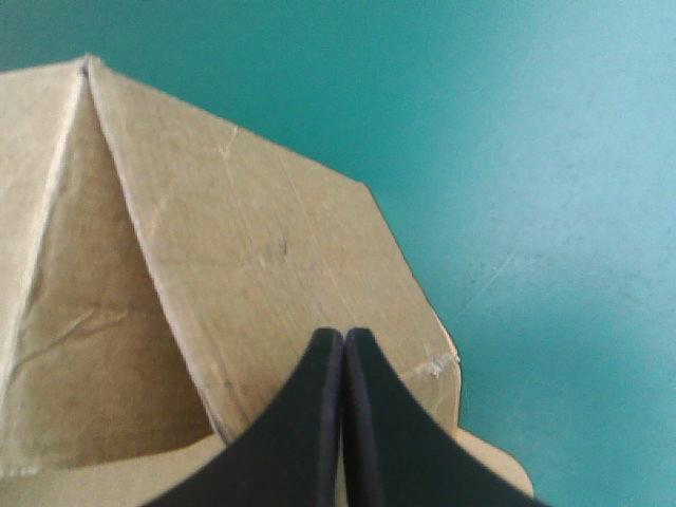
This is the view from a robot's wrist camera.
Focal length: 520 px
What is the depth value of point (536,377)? 24.3 cm
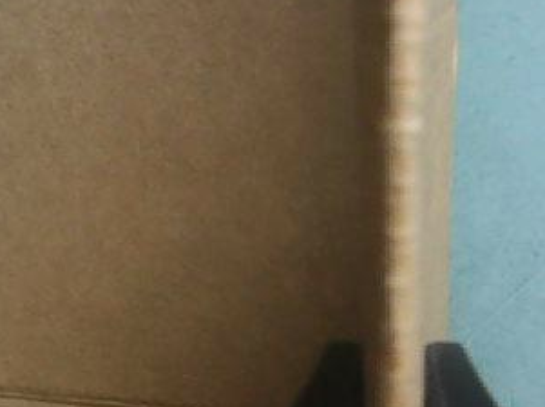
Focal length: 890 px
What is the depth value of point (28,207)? 18.1 cm
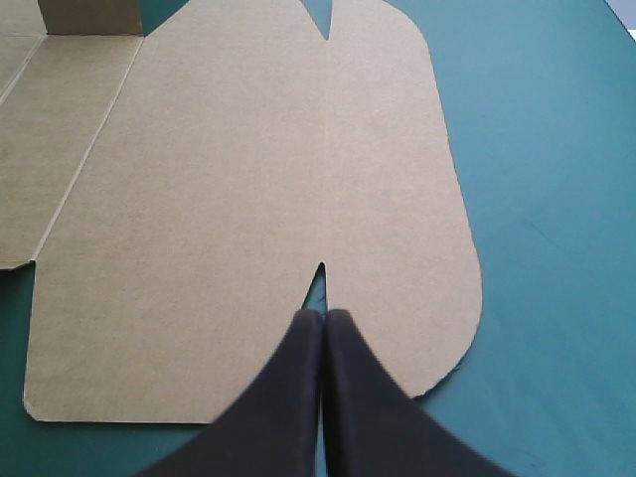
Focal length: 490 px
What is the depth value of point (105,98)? 41.7 cm
